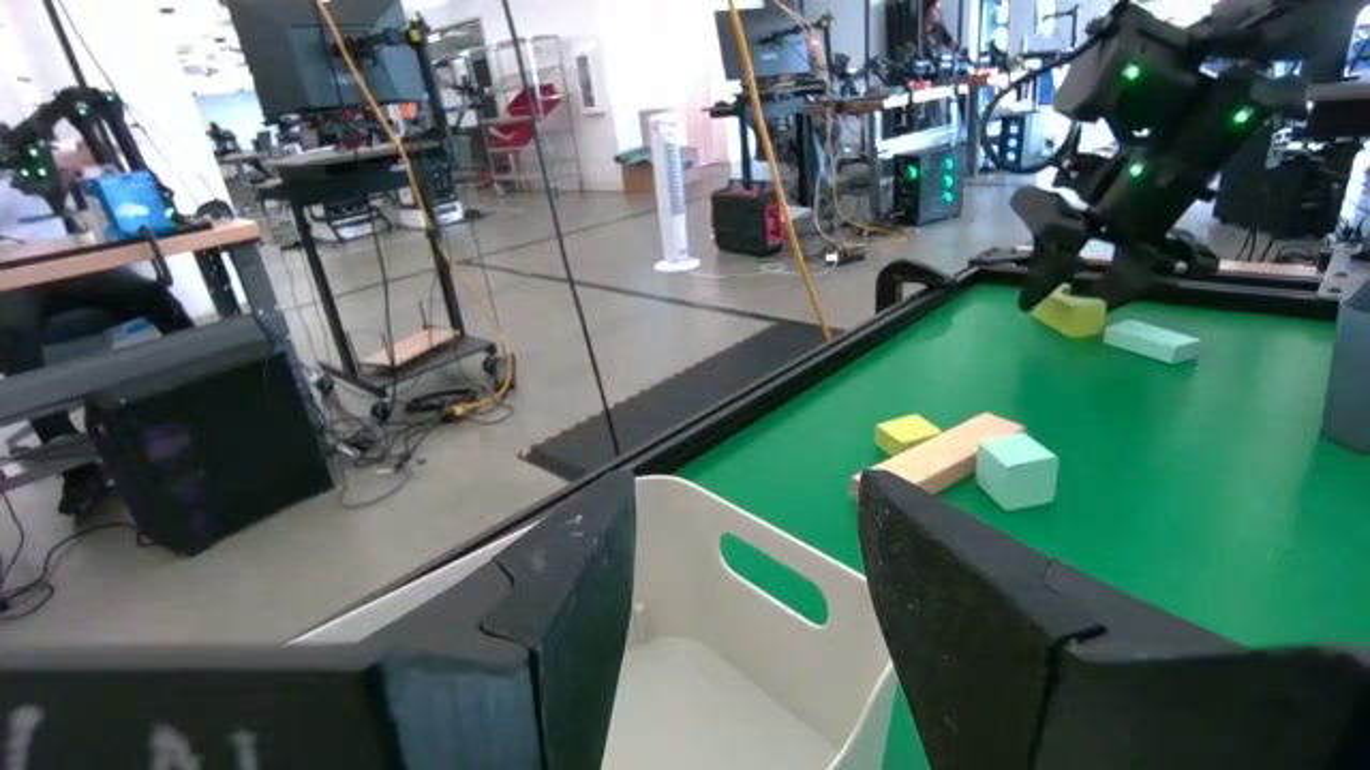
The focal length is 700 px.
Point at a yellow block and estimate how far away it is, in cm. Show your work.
Position in the image: (906, 430)
Endpoints: (876, 443), (927, 422)
Apparent size = √((927 - 876)² + (443 - 422)²) = 55 px
Real size ≈ 3.6 cm
Depth = focal length × real size / apparent size = 700 × 3.6 / 55 = 45.8 cm
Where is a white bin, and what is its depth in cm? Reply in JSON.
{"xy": [754, 687], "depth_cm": 28.3}
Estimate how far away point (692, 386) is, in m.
2.65
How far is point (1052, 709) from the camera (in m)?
0.06
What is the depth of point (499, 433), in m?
2.49
